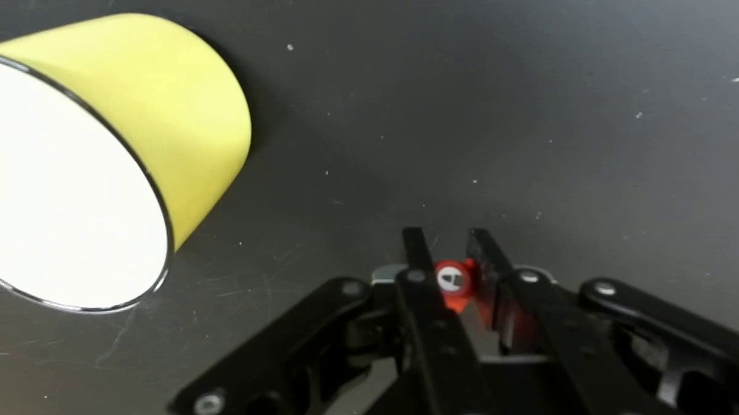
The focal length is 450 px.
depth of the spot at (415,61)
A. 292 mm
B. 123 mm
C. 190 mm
C
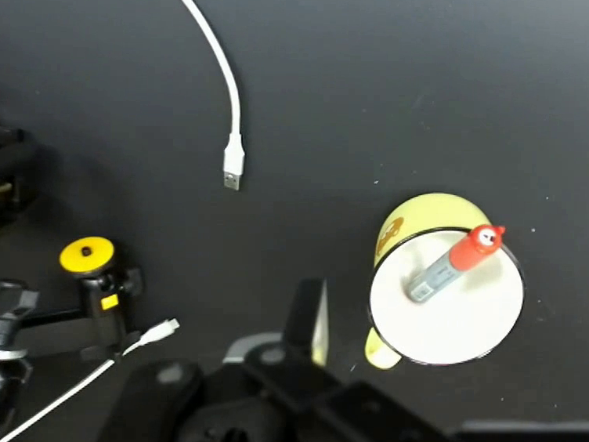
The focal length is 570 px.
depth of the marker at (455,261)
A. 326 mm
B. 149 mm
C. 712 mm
A
